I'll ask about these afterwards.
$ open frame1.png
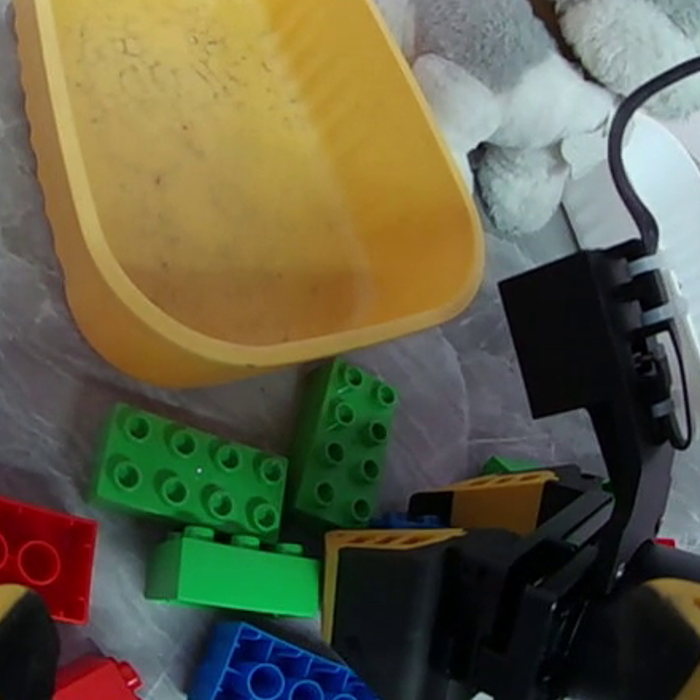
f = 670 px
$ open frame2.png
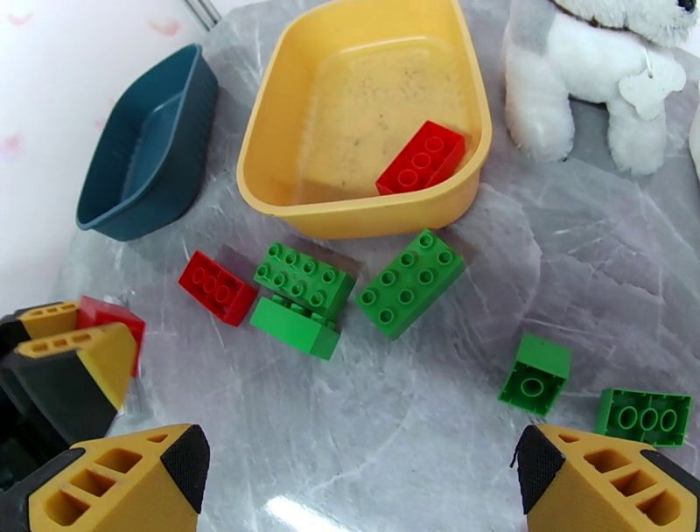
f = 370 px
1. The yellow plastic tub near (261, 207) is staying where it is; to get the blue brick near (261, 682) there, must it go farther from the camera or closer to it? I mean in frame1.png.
farther
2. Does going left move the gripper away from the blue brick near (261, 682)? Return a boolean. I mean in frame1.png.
false
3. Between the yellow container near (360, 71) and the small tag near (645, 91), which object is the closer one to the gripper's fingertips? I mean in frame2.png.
small tag
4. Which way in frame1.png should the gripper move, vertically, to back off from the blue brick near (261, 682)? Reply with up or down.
up
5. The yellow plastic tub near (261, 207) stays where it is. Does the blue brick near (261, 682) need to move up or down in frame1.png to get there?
up
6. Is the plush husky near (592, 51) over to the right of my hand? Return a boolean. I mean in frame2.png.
true
